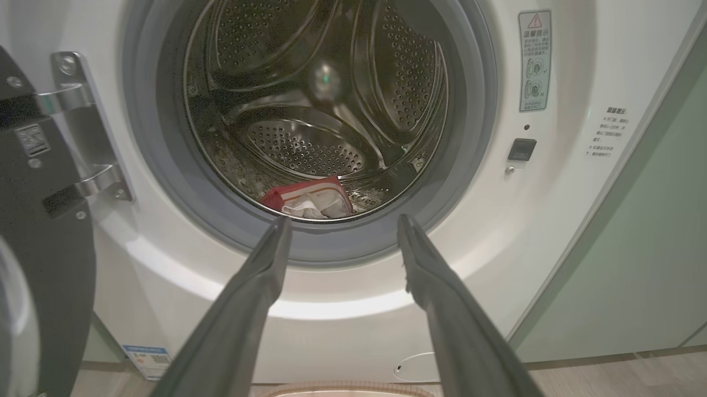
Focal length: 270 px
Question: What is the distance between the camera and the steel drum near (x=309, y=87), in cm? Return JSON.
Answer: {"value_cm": 56.1}

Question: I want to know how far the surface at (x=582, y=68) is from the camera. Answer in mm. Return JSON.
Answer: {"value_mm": 214}

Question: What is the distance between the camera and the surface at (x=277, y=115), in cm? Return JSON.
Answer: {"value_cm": 59.2}

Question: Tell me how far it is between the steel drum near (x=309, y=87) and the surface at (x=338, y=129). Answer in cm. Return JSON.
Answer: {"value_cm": 10.9}

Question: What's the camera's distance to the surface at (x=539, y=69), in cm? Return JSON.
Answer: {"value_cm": 22.6}

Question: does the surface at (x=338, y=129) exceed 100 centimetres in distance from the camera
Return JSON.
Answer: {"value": false}

